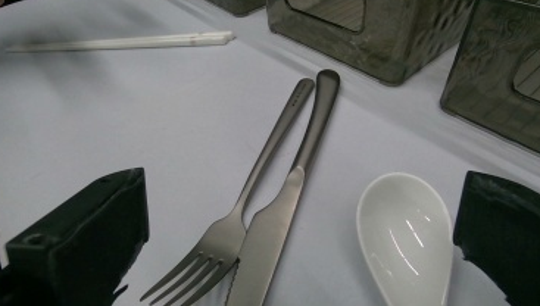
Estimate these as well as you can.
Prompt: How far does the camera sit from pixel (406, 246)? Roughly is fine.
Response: 142 mm

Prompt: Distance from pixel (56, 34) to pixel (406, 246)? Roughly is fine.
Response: 421 mm

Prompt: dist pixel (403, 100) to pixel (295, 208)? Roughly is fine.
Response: 117 mm

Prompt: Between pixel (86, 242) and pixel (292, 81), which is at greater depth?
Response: pixel (292, 81)

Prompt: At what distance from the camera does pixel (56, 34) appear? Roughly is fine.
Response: 367 mm

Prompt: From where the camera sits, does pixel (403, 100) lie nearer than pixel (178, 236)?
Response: no

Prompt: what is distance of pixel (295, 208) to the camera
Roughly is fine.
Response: 173 mm

